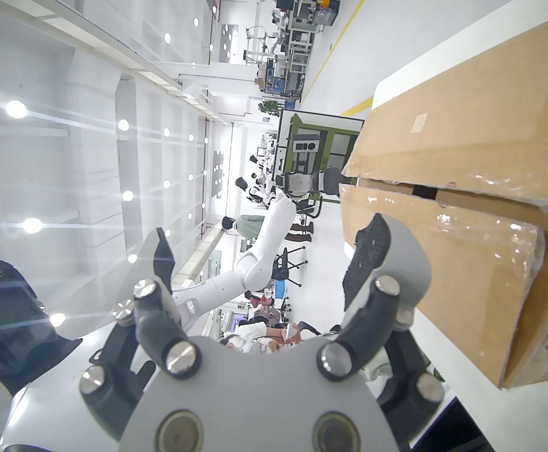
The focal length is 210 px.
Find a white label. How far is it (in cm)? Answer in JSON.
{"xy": [419, 121], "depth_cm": 20.5}
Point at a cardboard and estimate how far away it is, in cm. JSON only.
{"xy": [472, 127], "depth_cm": 14.6}
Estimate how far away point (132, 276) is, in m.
0.090
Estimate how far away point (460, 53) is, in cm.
31.3
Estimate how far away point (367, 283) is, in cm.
7.2
